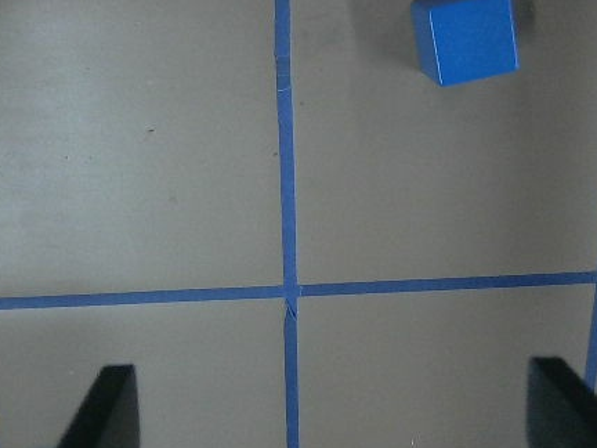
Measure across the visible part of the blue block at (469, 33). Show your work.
Real size ≈ 5.9 cm
Edges: (417, 45), (513, 25)
Apparent size = √((513 - 417)² + (45 - 25)²) = 98 px
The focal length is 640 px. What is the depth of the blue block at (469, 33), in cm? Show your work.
Depth = focal length × real size / apparent size = 640 × 5.9 / 98 = 38.5 cm
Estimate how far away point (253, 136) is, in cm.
44.9
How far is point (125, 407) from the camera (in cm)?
13.5
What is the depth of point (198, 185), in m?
0.459
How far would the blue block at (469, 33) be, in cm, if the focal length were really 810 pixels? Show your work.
Depth = focal length × real size / apparent size = 810 × 5.9 / 98 = 48.8 cm
